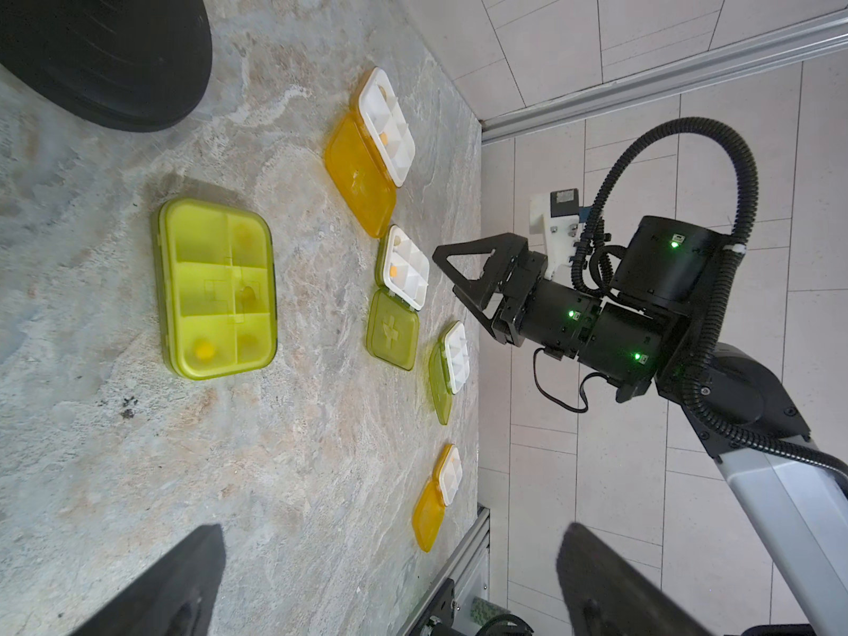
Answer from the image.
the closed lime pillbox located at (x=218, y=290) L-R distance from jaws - Left by 9.9 centimeters
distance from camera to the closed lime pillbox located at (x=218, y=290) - 20.4 centimeters
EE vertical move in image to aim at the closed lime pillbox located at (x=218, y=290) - Up
